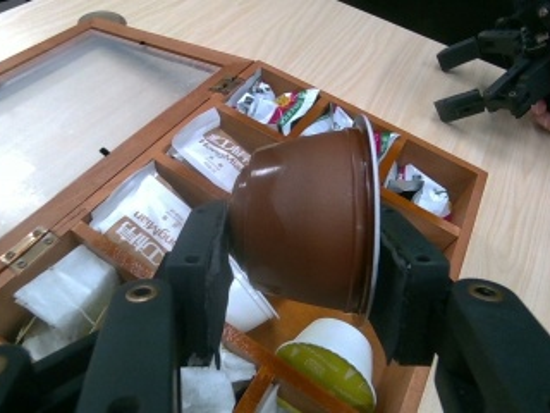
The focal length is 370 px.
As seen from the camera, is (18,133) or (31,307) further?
(18,133)

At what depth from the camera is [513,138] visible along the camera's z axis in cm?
38.3

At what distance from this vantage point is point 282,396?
17.5cm

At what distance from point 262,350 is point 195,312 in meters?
0.11

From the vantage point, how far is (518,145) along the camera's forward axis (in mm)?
379

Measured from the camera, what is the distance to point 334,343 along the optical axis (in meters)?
0.18

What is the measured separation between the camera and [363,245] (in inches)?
3.25

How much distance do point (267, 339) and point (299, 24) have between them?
0.38 metres

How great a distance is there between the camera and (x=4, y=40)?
351 mm

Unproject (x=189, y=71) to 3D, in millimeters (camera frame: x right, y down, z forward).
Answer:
(-73, -115, 313)

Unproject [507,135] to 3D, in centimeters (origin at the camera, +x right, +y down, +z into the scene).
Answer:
(23.4, -7.2, 38.6)

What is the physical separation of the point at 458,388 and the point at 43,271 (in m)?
0.19

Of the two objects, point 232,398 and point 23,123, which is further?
point 23,123

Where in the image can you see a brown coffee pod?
(305,229)

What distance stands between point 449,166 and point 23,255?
27.2 cm

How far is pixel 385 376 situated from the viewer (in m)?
0.21

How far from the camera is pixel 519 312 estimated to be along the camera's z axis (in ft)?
0.21
